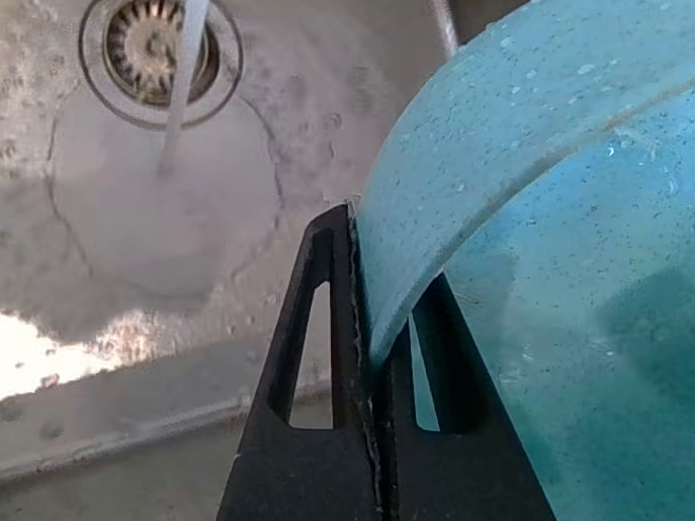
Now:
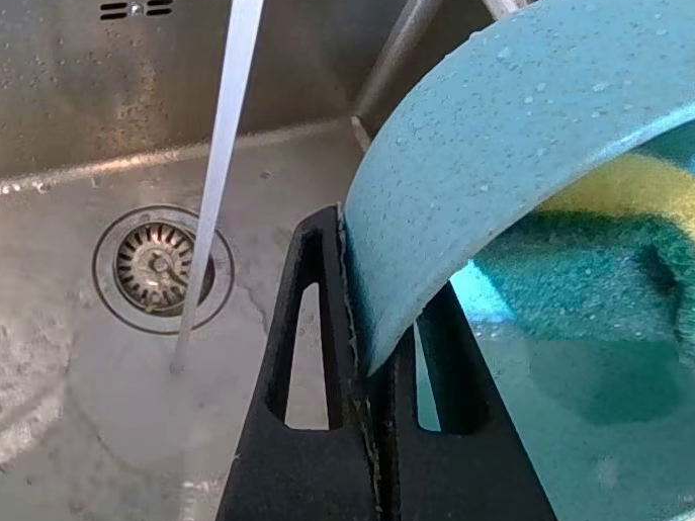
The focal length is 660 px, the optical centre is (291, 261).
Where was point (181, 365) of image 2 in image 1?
[170, 166]
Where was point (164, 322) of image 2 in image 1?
[152, 113]
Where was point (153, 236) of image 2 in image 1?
[152, 11]
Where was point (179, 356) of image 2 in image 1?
[168, 155]
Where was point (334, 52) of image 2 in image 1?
out of view
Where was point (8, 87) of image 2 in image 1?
out of view
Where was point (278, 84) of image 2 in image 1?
out of view
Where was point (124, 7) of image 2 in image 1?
out of view
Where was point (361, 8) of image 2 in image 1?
out of view
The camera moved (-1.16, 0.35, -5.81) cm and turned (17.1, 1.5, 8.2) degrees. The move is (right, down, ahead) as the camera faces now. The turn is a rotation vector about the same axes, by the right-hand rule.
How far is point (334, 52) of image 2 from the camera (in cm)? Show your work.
In image 1: out of view, so can't triangulate
Depth ≈ 57.7 cm
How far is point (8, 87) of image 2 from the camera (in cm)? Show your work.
In image 1: out of view, so can't triangulate
Depth ≈ 46.6 cm
